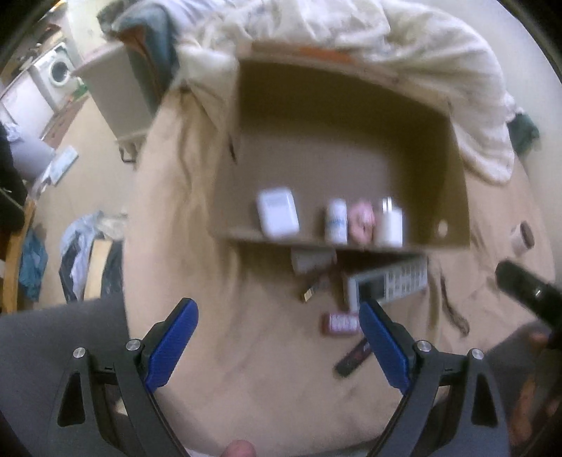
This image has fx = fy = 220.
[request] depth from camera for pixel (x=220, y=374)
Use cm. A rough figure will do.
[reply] The depth of pixel (x=220, y=374) is 19 cm.
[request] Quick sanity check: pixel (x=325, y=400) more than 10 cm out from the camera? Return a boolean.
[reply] true
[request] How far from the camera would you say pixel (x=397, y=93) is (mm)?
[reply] Seen from the camera, pixel (x=397, y=93) lies at a depth of 188 mm.
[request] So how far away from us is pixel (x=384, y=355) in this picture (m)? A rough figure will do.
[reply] In this image, the depth of pixel (x=384, y=355) is roughly 0.08 m.
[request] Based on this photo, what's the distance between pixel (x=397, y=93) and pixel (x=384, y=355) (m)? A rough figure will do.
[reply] The Euclidean distance from pixel (x=397, y=93) to pixel (x=384, y=355) measures 0.27 m.
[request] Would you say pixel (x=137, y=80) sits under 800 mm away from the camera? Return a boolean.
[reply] true
